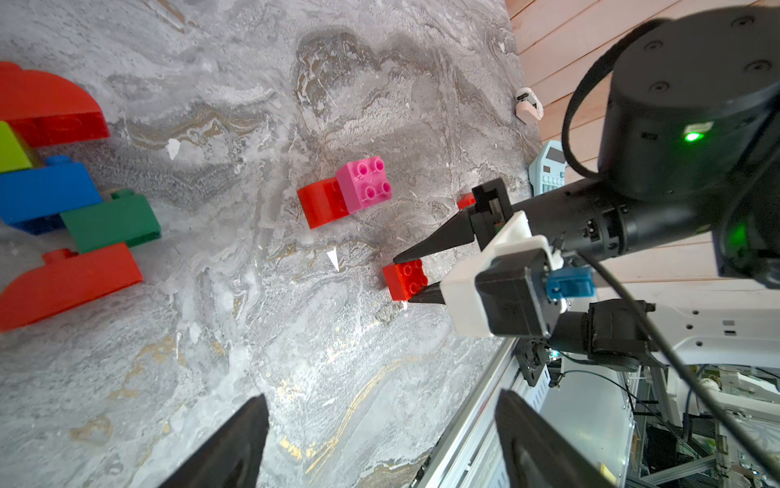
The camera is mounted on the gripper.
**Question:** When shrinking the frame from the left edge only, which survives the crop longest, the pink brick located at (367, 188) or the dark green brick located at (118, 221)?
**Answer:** the pink brick

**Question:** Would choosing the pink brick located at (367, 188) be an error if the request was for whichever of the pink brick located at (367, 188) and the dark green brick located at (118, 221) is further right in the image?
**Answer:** no

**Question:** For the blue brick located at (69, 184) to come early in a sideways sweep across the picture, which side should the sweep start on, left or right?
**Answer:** left

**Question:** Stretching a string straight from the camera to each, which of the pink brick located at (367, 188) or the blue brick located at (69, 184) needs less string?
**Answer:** the blue brick

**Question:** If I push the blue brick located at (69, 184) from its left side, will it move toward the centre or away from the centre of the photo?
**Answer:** toward the centre

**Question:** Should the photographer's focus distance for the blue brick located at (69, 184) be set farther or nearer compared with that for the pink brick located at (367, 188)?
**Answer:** nearer

